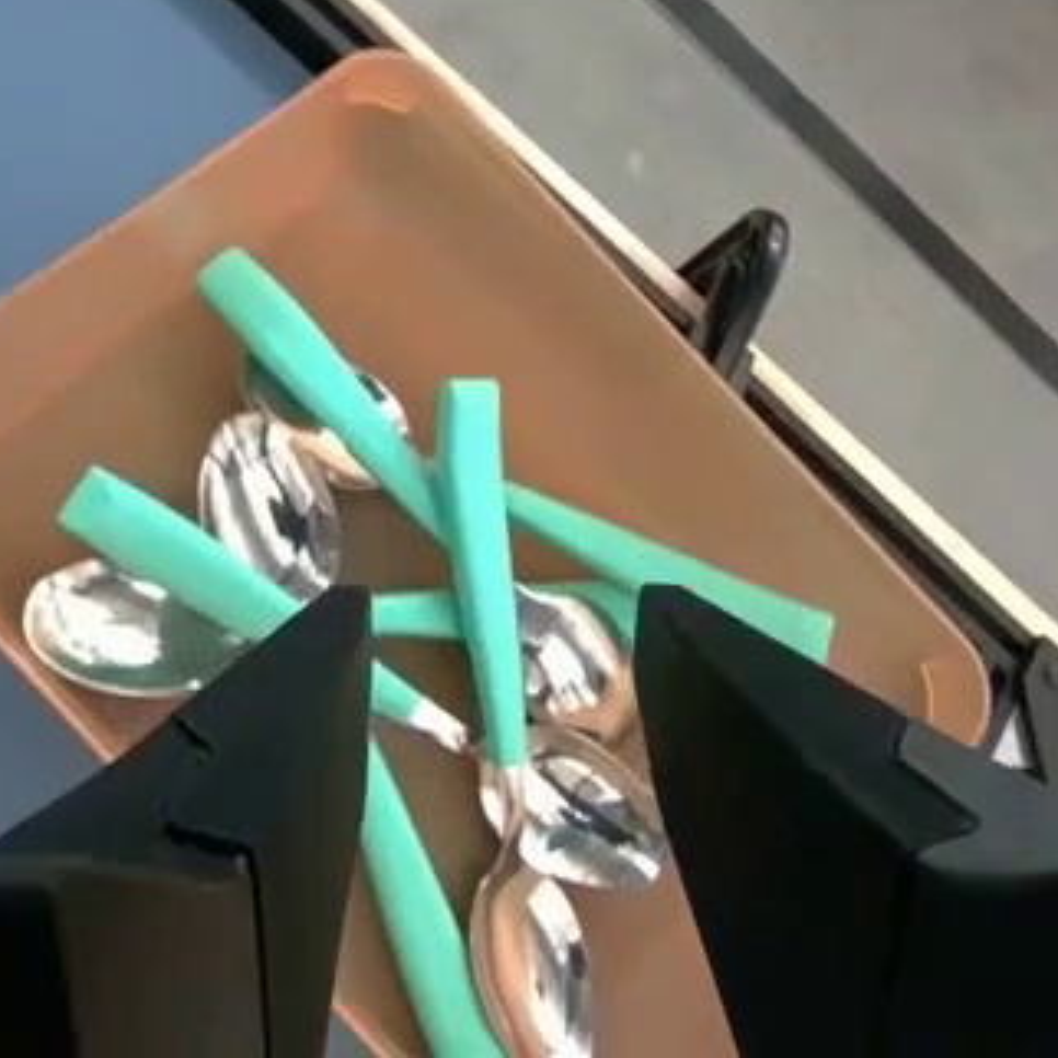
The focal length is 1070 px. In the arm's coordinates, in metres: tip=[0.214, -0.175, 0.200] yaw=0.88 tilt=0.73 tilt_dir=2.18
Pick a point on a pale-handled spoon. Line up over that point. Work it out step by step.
Pale-handled spoon: pixel (533, 980)
Where the gripper would land: (289, 769)
Offset right in the image: about 0.069 m
Offset up in the image: about -0.056 m
Image right, in the arm's axes = (cos(yaw), sin(yaw)) = (cos(0.88), sin(0.88)) = (0.637, 0.771)
Image up, in the arm's axes = (-sin(yaw), cos(yaw)) = (-0.771, 0.637)
Move = offset right * image right + offset up * image up = 0.069 * (0.637, 0.771) + (-0.056) * (-0.771, 0.637) = (0.087, 0.018) m
Goal = tip + move = (0.214, -0.175) + (0.087, 0.018) = (0.301, -0.157) m
Length of the move = sqrt(0.087^2 + 0.018^2) = 0.089 m
Lined up before the move (within 0.02 m)? 0.089 >= 0.02, so no
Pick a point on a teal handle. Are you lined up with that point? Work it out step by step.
Teal handle: pixel (619, 553)
Where the gripper would land: (289, 769)
Offset right in the image: about 0.094 m
Offset up in the image: about 0.064 m
Image right, in the arm's axes = (cos(yaw), sin(yaw)) = (cos(0.88), sin(0.88)) = (0.637, 0.771)
Image up, in the arm's axes = (-sin(yaw), cos(yaw)) = (-0.771, 0.637)
Move = offset right * image right + offset up * image up = 0.094 * (0.637, 0.771) + 0.064 * (-0.771, 0.637) = (0.011, 0.113) m
Goal = tip + move = (0.214, -0.175) + (0.011, 0.113) = (0.225, -0.062) m
Length of the move = sqrt(0.011^2 + 0.113^2) = 0.114 m
Lined up (within 0.02 m)? 0.114 >= 0.02, so no
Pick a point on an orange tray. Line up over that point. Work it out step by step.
Orange tray: pixel (363, 188)
Where the gripper would land: (289, 769)
Offset right in the image: about 0.014 m
Offset up in the image: about 0.180 m
Image right, in the arm's axes = (cos(yaw), sin(yaw)) = (cos(0.88), sin(0.88)) = (0.637, 0.771)
Image up, in the arm's axes = (-sin(yaw), cos(yaw)) = (-0.771, 0.637)
Move = offset right * image right + offset up * image up = 0.014 * (0.637, 0.771) + 0.180 * (-0.771, 0.637) = (-0.130, 0.125) m
Goal = tip + move = (0.214, -0.175) + (-0.130, 0.125) = (0.084, -0.050) m
Length of the move = sqrt((-0.130)^2 + 0.125^2) = 0.180 m
Lined up before the move (within 0.02 m)? 0.180 >= 0.02, so no
